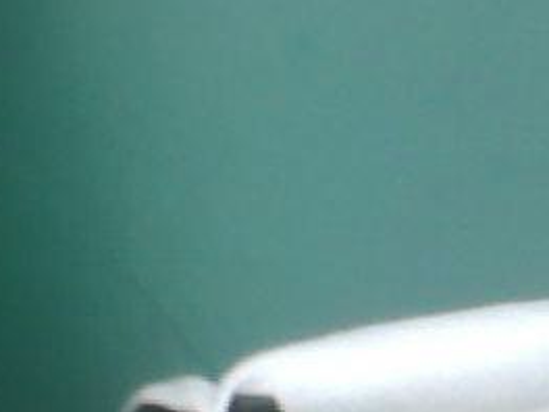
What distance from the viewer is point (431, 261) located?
339mm

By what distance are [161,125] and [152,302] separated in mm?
64

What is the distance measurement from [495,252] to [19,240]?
15.5 centimetres

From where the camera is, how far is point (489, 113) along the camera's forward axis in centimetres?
36.2

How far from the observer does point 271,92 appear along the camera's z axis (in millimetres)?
359

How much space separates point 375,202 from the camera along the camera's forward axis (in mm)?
345

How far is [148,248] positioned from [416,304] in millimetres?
88

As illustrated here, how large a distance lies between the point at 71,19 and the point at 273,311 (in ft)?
0.425

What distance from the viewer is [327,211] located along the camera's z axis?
343 mm

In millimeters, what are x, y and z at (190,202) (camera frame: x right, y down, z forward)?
(-28, -1, 340)

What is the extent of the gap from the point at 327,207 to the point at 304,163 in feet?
0.057

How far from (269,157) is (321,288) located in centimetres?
4.9

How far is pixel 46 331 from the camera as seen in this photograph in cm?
32.0

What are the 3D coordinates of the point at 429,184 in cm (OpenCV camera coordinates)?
(5.2, -0.7, 35.0)

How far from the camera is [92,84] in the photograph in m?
0.355

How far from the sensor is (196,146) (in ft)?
1.145

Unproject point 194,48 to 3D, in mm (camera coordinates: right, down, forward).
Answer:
(-29, -56, 364)

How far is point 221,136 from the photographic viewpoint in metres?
0.351
